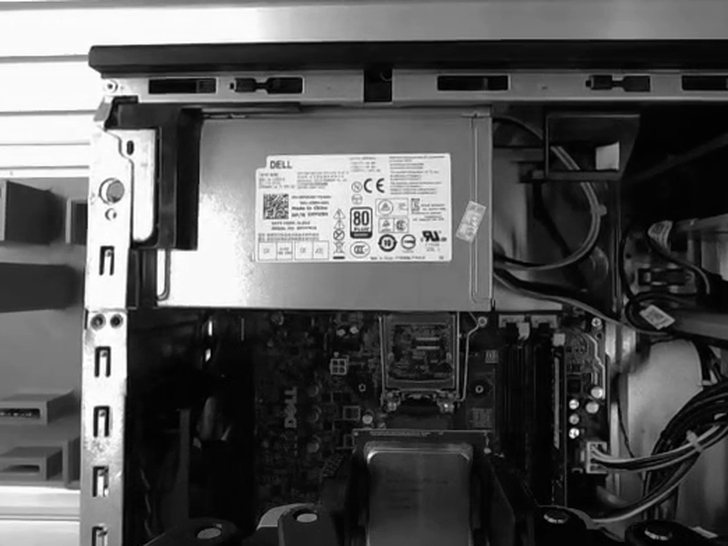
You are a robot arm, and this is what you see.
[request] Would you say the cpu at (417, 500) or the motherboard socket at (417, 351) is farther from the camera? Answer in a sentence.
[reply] That's the motherboard socket.
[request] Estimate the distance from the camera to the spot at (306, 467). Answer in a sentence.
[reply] The camera is 36.2 cm from the spot at (306, 467).
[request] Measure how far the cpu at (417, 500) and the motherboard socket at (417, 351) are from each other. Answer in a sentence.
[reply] That's roughly 20.6 cm.
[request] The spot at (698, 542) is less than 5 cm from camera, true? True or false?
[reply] False.
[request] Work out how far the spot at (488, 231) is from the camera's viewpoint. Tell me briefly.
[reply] 21.4 cm.
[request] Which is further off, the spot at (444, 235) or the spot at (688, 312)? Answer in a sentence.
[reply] The spot at (688, 312) is deeper.
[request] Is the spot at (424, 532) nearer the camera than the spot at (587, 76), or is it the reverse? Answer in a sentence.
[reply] That's the spot at (424, 532).
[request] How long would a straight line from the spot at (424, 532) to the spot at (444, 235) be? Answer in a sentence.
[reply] They're about 10.8 cm apart.
